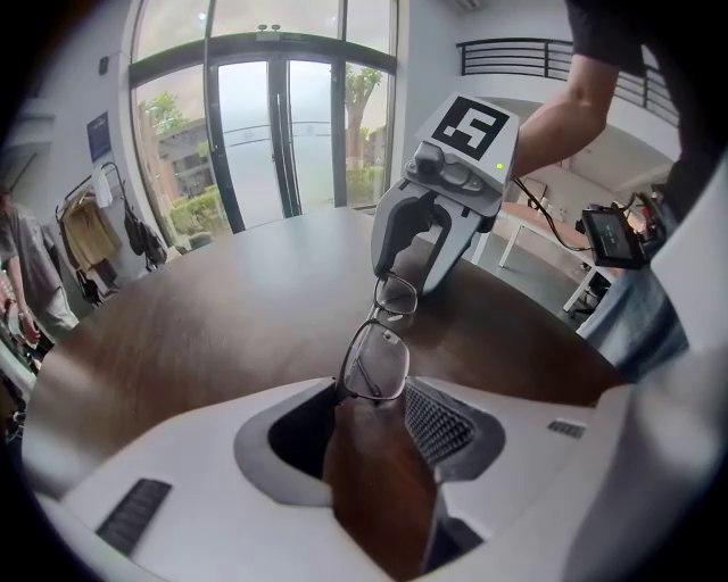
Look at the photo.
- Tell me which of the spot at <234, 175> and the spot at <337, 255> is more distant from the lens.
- That's the spot at <234, 175>.
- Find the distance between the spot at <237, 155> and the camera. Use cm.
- I'd estimate 138 cm.
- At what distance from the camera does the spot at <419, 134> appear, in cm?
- I'd say 13 cm.
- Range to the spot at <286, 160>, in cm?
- That's 171 cm.
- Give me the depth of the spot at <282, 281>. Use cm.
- It's roughly 23 cm from the lens.
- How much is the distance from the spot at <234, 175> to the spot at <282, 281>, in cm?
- 237 cm
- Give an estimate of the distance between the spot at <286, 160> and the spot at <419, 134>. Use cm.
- Just about 241 cm.
